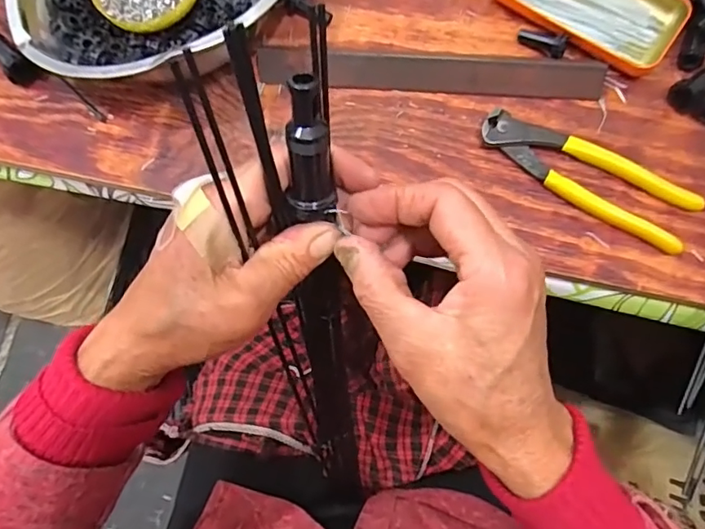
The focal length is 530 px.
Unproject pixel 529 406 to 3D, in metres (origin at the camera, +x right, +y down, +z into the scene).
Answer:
(0.074, 0.059, 0.220)

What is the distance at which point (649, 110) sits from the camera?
1.335ft

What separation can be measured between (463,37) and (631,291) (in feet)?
0.788

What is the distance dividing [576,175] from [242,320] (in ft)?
0.962

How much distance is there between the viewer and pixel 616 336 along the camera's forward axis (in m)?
1.079

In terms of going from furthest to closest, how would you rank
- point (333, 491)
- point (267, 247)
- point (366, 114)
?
point (333, 491)
point (366, 114)
point (267, 247)

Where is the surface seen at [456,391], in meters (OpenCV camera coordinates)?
(0.043, 0.052, 0.217)

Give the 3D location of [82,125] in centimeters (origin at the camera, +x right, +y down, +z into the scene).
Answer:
(-21.3, -11.0, 42.8)

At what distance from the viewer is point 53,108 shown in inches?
16.97

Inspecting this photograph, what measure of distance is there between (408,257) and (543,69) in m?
0.237

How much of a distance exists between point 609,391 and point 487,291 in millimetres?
1011

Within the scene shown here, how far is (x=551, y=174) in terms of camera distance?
38.9cm

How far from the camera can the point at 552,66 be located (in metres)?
0.408

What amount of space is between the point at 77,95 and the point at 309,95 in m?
0.312

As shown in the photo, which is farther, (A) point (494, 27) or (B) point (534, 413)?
(A) point (494, 27)

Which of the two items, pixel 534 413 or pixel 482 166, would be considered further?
pixel 482 166

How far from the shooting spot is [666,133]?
402 mm

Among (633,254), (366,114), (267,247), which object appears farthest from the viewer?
(366,114)

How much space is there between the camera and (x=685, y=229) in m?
0.381

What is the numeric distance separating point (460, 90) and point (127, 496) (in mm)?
1089

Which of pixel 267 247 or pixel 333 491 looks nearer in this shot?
pixel 267 247

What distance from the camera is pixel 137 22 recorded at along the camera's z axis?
0.413 metres

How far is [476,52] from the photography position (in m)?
0.427
